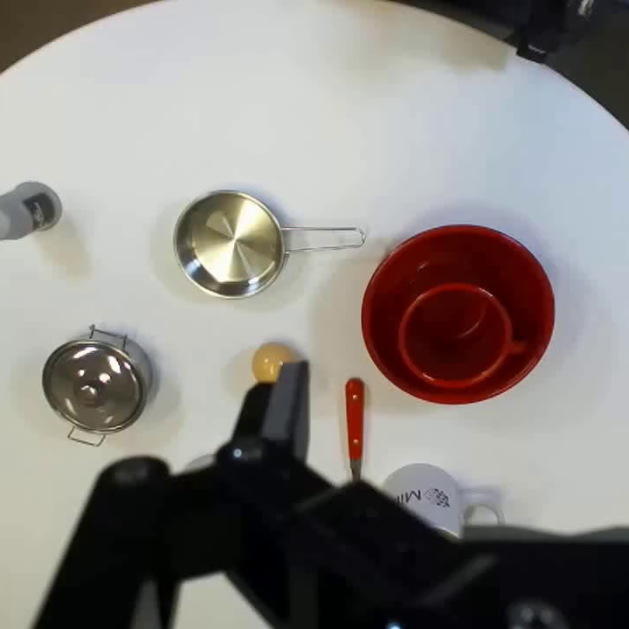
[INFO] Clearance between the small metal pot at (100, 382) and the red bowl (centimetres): 21.1
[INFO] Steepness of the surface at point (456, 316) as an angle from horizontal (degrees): 1
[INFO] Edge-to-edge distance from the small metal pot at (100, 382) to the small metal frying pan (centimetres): 8.7
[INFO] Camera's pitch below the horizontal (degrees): 68
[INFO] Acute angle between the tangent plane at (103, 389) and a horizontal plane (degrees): 2
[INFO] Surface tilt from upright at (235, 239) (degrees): 89
